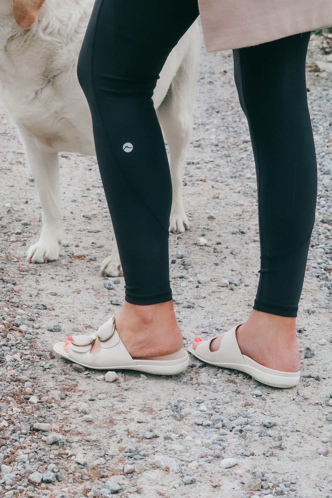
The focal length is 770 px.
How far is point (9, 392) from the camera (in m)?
1.336
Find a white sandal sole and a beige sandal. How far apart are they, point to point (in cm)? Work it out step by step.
White sandal sole: pixel (141, 363), depth ≈ 137.6 cm
Beige sandal: pixel (118, 354), depth ≈ 137.6 cm
Gap across the image ≈ 4.4 cm
Depth gap = 137.6 - 137.6 = 0.0 cm
Straight-line distance = √(gap across the image² + depth gap²) = √(4.4² + 0.0²) = 4.4 cm
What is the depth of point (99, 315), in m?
1.694
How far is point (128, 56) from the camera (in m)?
1.186
